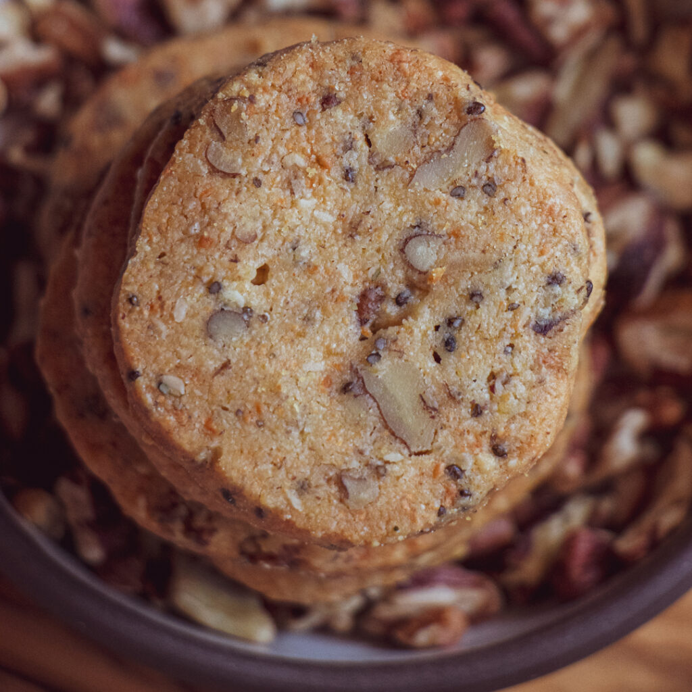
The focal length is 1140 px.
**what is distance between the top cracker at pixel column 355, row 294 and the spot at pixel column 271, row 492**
2.1 cm.

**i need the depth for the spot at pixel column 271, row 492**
11.2 cm.

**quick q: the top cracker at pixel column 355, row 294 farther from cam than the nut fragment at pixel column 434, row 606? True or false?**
False.

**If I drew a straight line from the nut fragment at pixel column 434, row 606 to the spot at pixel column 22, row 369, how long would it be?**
6.0 cm.

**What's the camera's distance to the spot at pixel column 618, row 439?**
15.1 cm.

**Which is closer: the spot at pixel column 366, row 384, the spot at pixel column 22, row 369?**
The spot at pixel column 366, row 384.

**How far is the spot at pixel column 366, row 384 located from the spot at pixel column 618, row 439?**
5.2 cm.

